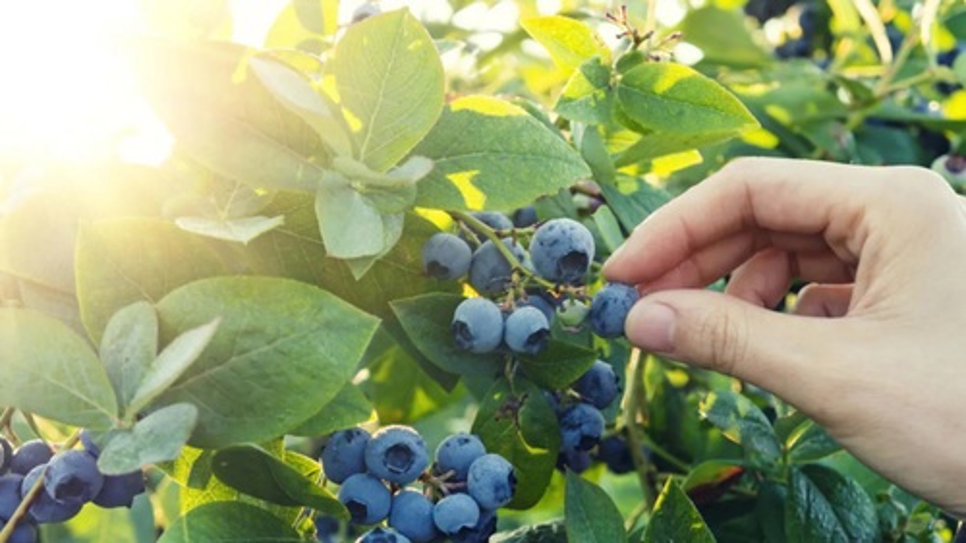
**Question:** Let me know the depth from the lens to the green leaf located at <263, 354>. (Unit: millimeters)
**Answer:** Around 382 mm

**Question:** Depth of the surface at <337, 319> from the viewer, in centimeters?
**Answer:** Around 38.2 cm

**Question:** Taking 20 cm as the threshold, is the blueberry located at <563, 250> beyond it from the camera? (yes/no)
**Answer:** Yes

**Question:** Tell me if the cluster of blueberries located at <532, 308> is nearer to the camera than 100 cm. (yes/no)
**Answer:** Yes

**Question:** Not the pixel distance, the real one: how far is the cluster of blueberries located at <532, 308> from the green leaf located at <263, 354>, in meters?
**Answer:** Around 0.078 m

